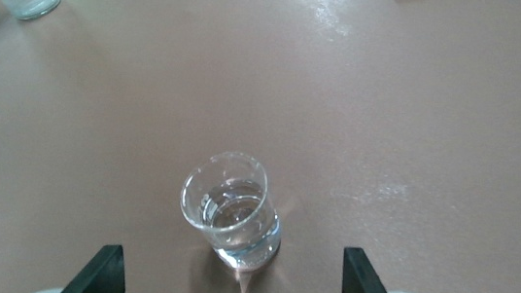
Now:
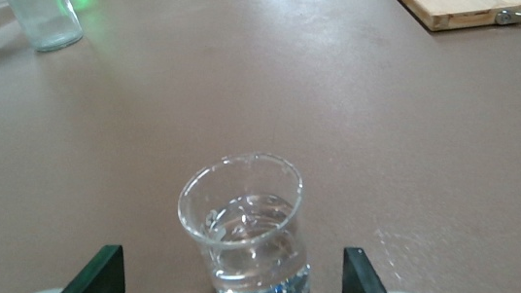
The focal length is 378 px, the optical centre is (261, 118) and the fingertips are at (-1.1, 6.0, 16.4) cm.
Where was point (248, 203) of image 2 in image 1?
[230, 186]
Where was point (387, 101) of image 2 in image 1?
[347, 70]
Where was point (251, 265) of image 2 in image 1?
[237, 231]
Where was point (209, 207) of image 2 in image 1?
[202, 193]
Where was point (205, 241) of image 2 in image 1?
[203, 229]
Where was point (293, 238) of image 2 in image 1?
[267, 209]
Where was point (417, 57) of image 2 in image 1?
[376, 21]
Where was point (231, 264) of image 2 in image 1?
[224, 236]
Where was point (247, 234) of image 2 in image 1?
[231, 205]
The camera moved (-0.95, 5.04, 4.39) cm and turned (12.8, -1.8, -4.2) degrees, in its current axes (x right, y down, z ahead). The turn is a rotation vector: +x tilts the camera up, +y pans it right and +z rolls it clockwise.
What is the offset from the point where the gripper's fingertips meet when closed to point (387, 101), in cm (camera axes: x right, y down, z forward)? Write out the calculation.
Match in image 1: (347, 70)
Lens distortion: small
Without the rotation = (347, 70) rotated by (-12.8, 1.8, 4.2) degrees = (360, 162)
Disparity in y = 162 - 101 = 61 px
Pixels from centre = 162 - 118 = 44 px
Depth = (focal length * move down - pixels from centre * move ahead) / disparity = (378 * 5.04 - 44 * 4.39) / 61 = (1905.12 - 193.16) / 61 = 1711.96 / 61 = 28.1 cm
Right of the camera = (x - centre x) * depth / focal length = (387 - 261) * 28.1 / 378 = 9.4 cm
Down from the camera = (y - centre y) * depth / focal length = (101 - 118) * 28.1 / 378 = -1.3 cm
From the fingertips = (right, down, depth) - fingertips = (9.4, -1.3, 28.1) - (-1.1, 6.0, 16.4) = (10.5, -7.3, 11.7) cm
Would the fingertips close on that exact spot? no
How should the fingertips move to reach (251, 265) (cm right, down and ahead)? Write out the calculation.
Match in image 1: (237, 231)
Lens distortion: small
Without the rotation = (237, 231) rotated by (-12.8, 1.8, 4.2) degrees = (235, 329)
Disparity in y = 329 - 265 = 64 px
Pixels from centre = 329 - 118 = 211 px
Depth = (focal length * move down - pixels from centre * move ahead) / disparity = (378 * 5.04 - 211 * 4.39) / 64 = (1905.12 - 926.29) / 64 = 978.83 / 64 = 15.3 cm
Right of the camera = (x - centre x) * depth / focal length = (251 - 261) * 15.3 / 378 = -0.4 cm
Down from the camera = (y - centre y) * depth / focal length = (265 - 118) * 15.3 / 378 = 6.0 cm
From the fingertips = (right, down, depth) - fingertips = (-0.4, 6.0, 15.3) - (-1.1, 6.0, 16.4) = (0.7, 0.0, -1.1) cm
Would the fingertips close on that exact spot? yes
